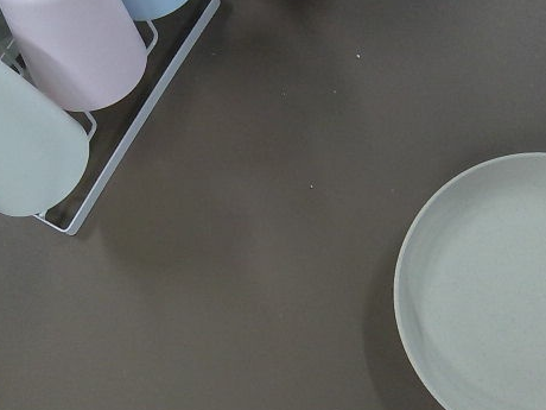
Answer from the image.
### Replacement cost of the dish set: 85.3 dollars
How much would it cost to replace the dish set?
It would cost 85.3 dollars.

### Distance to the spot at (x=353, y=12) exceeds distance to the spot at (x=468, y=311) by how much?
~0.064 m

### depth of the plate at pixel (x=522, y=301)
~0.389 m

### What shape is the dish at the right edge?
It is round, though part of it is out of view.

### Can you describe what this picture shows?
A dark brownish-grey surface is seen from above, with a pale round dish partly in view on the right. At the upper left, pastel cups sit on a rack with a light-coloured frame. A few small white specks are scattered on the surface.

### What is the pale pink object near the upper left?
It is a cup.

